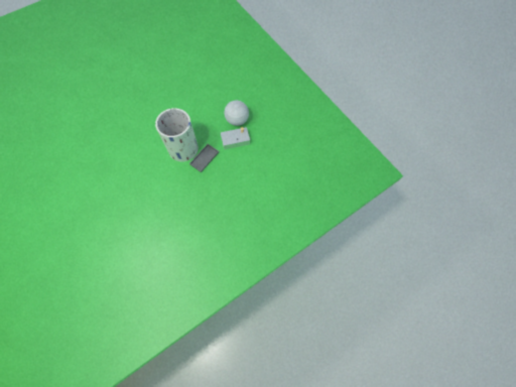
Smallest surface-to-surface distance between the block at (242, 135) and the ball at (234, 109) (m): 0.012 m
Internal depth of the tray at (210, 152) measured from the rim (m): 0.008 m
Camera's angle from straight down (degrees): 22°
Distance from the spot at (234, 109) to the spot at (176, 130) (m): 0.162 m
